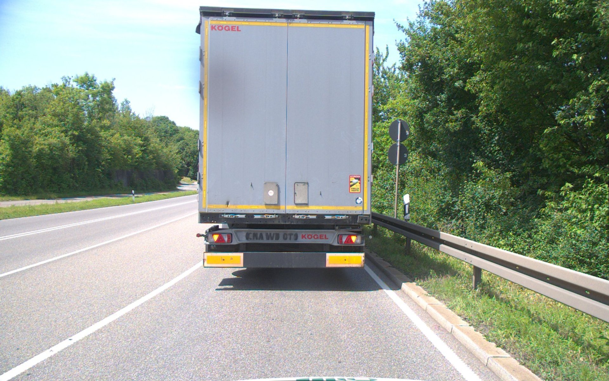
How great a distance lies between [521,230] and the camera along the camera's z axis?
1125 cm

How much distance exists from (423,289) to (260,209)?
2627 mm

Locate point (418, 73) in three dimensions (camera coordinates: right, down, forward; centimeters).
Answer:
(315, -313, 1482)

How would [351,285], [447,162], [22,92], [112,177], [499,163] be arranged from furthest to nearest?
[22,92]
[112,177]
[447,162]
[499,163]
[351,285]

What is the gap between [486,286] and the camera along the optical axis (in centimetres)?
696

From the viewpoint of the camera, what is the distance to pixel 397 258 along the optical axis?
10.1 meters

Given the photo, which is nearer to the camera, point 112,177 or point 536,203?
point 536,203

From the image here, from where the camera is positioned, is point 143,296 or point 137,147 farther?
point 137,147

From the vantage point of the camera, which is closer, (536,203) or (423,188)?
(536,203)

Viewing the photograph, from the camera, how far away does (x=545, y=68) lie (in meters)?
9.48

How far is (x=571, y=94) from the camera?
31.9 feet

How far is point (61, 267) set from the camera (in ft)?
30.6

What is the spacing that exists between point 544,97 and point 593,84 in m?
3.08

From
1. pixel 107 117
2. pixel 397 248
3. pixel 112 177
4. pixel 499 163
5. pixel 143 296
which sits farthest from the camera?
pixel 107 117

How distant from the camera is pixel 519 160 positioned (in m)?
13.1

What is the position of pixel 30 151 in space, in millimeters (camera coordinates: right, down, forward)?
(-23203, -2826, 42611)

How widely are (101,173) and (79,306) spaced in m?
59.2

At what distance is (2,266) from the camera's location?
377 inches

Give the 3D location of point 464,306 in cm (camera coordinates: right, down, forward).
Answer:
(183, 134, 604)

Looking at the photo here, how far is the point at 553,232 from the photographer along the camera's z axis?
30.7 feet

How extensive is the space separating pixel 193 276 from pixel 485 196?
805cm

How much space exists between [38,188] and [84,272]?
40152 mm

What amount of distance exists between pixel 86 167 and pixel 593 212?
5211 cm
